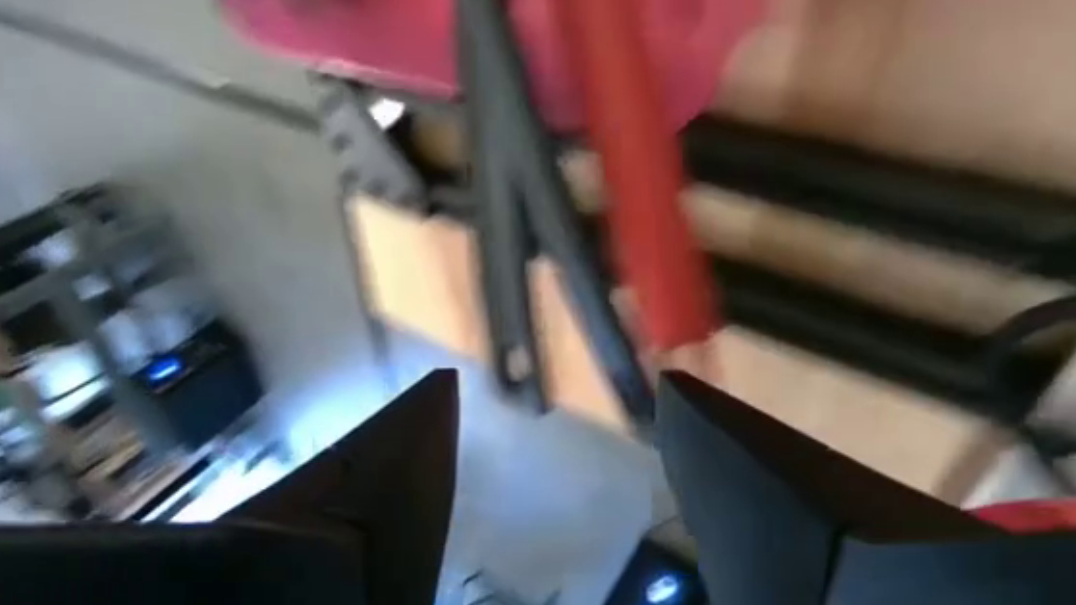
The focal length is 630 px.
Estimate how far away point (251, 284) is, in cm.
268.2
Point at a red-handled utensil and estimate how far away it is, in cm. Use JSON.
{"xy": [623, 164], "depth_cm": 14.8}
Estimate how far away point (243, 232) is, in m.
2.454
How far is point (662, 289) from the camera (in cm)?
15.1
